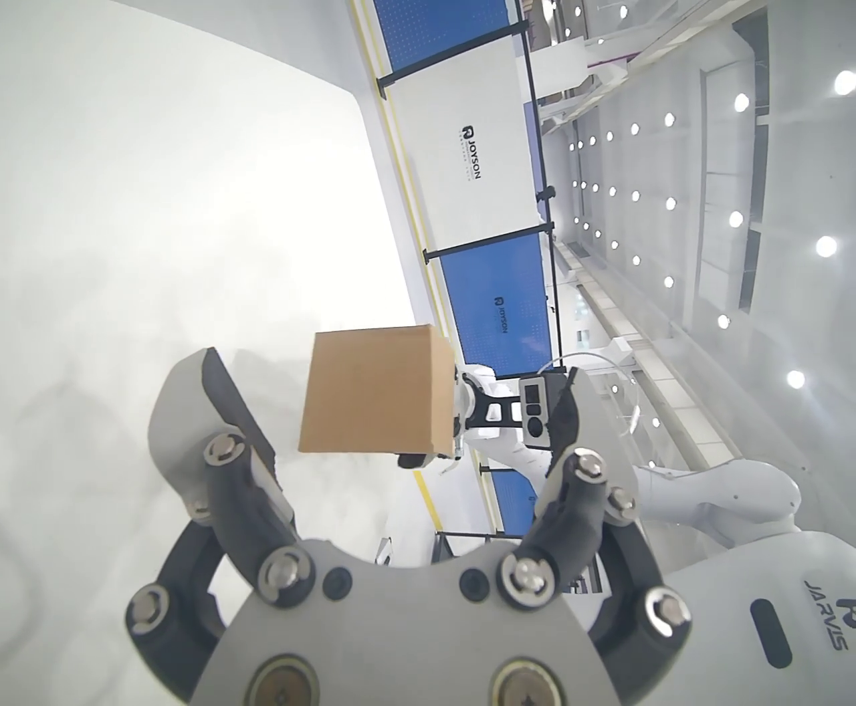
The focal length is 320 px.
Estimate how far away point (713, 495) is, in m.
0.454
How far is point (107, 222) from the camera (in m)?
0.170
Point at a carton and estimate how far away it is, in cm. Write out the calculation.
Position in the image: (375, 390)
Edge pixels: (376, 452), (385, 327)
Size in pixels = √((385 − 376)² + (452 − 327)²) = 125 px
Real size ≈ 7.8 cm
Distance = focal length × real size ÷ size in pixels = 320 × 7.8 ÷ 125 = 20.0 cm
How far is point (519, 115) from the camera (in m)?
2.358
